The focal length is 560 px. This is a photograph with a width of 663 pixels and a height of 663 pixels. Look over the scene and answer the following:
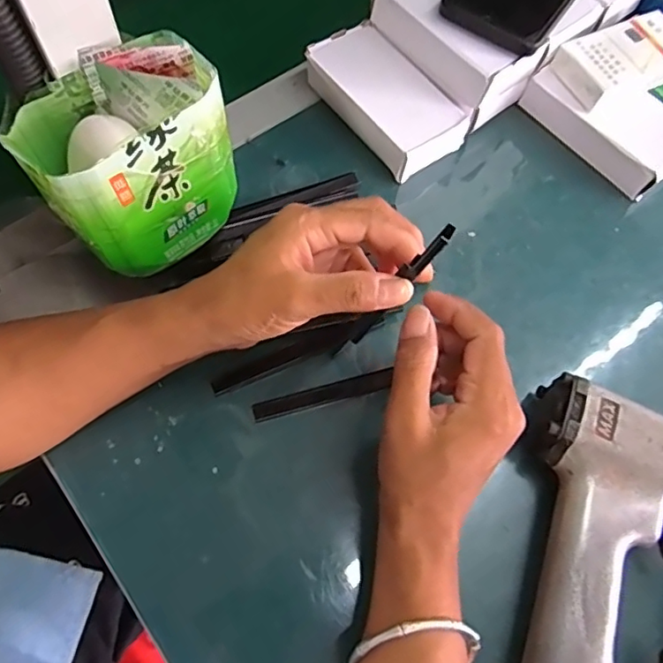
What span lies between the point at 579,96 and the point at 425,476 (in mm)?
326

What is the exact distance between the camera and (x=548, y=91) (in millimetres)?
436

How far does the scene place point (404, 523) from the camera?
0.901 feet

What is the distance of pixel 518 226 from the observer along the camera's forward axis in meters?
0.421

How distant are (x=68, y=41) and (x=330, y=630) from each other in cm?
33.4

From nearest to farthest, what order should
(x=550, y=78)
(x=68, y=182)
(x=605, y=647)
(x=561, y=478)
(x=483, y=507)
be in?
1. (x=68, y=182)
2. (x=605, y=647)
3. (x=561, y=478)
4. (x=483, y=507)
5. (x=550, y=78)

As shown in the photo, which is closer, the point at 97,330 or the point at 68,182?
the point at 68,182

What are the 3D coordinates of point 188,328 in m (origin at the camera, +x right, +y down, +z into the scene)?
(-0.074, -0.002, 0.284)

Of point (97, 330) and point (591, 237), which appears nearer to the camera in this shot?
point (97, 330)

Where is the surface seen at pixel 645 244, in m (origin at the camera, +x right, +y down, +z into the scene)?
(0.231, -0.065, 0.421)

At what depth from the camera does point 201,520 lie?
0.324 metres

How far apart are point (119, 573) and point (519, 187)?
37.9cm

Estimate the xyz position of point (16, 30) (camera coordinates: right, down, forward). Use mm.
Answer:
(-151, -145, 257)

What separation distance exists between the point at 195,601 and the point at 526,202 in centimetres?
35.2

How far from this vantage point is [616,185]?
43.3 centimetres

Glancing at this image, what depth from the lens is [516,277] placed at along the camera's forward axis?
1.322 ft

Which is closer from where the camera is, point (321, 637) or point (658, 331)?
point (321, 637)

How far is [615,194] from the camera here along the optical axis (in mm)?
437

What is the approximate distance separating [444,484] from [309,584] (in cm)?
10.3

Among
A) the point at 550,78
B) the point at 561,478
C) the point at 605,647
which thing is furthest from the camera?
the point at 550,78

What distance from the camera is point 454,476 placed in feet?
0.886

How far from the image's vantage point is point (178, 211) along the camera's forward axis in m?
0.310

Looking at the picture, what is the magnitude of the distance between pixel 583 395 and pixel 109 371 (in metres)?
0.262
